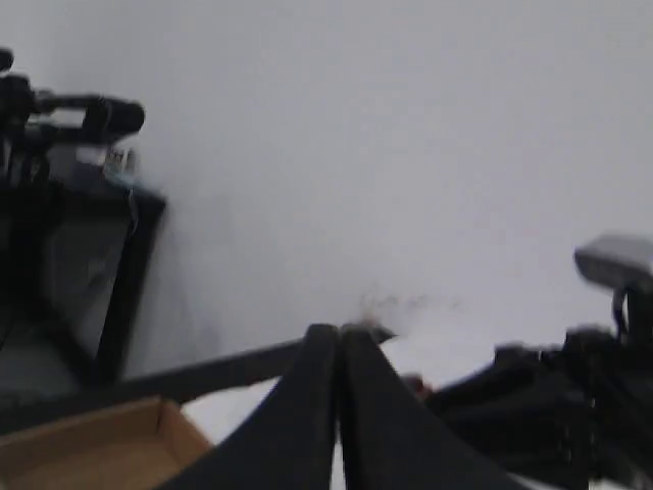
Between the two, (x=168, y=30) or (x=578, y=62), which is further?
(x=168, y=30)

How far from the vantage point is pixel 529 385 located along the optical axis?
0.24m

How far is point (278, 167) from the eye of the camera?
2.460 feet

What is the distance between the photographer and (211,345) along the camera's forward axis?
853 mm

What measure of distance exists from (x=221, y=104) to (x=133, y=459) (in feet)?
1.78

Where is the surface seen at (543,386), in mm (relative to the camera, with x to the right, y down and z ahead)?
(103, 78, 242)

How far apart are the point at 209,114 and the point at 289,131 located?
0.17 meters

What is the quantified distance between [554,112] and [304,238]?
1.186 ft

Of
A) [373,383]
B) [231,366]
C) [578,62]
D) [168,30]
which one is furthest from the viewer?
[168,30]

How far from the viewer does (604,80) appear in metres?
0.50

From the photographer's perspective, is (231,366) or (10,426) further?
(231,366)

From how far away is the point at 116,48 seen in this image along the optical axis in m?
0.96

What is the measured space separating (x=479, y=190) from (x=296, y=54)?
1.081 ft

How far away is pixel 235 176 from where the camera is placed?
2.632 ft

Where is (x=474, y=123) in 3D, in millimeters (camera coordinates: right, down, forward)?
(168, -114, 577)

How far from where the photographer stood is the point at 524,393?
0.24 m

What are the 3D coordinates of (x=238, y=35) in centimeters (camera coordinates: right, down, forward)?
(-13.7, -29.1, 78.3)

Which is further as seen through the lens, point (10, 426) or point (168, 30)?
point (168, 30)

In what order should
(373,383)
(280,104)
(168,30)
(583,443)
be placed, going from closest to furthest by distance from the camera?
(373,383)
(583,443)
(280,104)
(168,30)

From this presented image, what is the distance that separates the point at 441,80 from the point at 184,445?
1.568ft

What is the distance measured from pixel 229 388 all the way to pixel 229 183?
1.180 ft

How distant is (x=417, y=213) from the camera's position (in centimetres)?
62.3

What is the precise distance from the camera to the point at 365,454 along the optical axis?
0.07 metres
